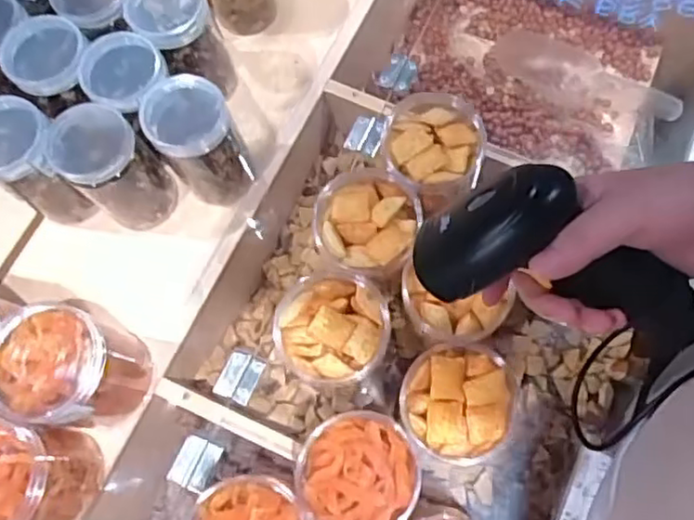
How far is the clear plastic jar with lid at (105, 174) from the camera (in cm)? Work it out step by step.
Edges: (56, 117), (172, 213)
Physical span ≈ 13.0 cm
Span in pixels = √((172 - 56)² + (213 - 117)²) = 151 px
Focal length ≈ 660 px
Distance from the camera = focal length × physical span / span in pixels = 660 × 13.0 / 151 = 56.8 cm
